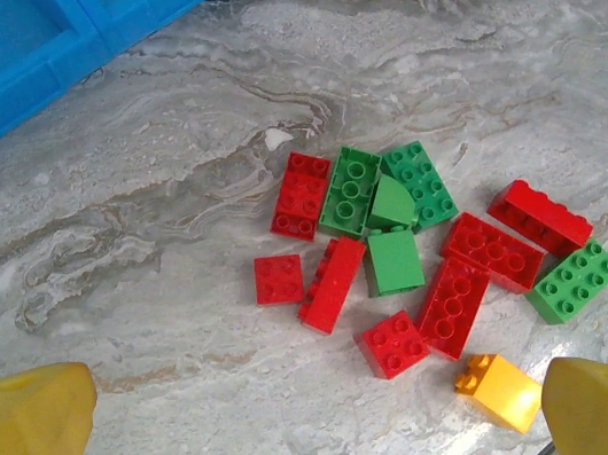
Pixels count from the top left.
**A gripper heading camera-left to come level with the red lego at (522,208) halts here. Which error is this, overshot or stopped short?**
Overshot

**Sweeping upward from the bottom border of the picture, would the green brick at (356,173) be reached after the green lego at (585,273)?**
Yes

**Which direction, right or left as seen by the camera, moves the red lego at (522,208) horizontally farther from the green brick at (356,173)?**
Right

**Suppose the green lego at (585,273) leans over sideways onto the green brick at (356,173). Which side of the green lego at (585,273) should be propped, right or left, camera's view?**
Left

